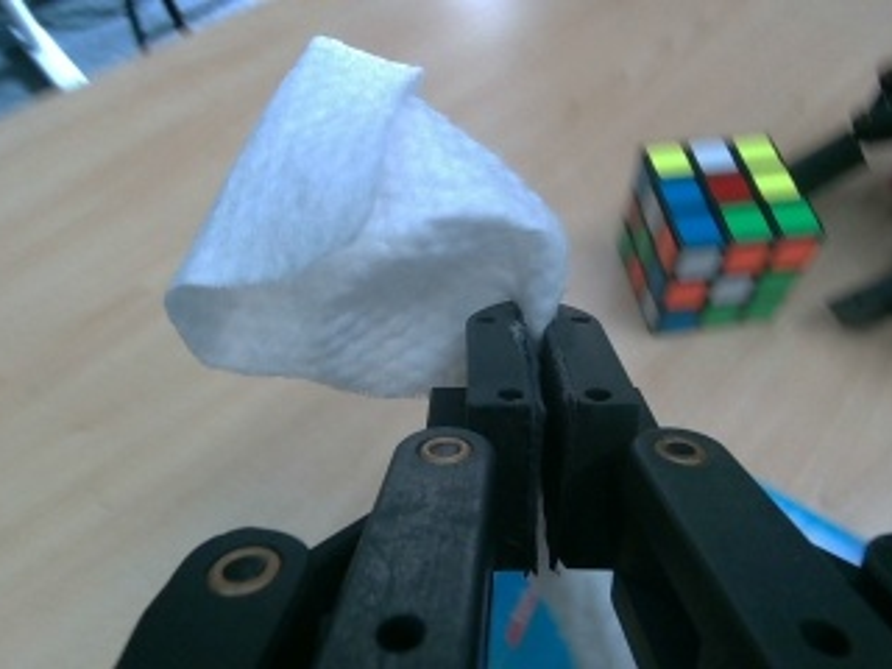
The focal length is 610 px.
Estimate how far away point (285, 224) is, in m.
0.101
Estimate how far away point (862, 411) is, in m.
0.240
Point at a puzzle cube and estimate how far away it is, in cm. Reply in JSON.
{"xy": [723, 229], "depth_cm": 22.1}
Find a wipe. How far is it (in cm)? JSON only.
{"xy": [377, 229], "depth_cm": 9.8}
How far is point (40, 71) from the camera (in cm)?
144.1
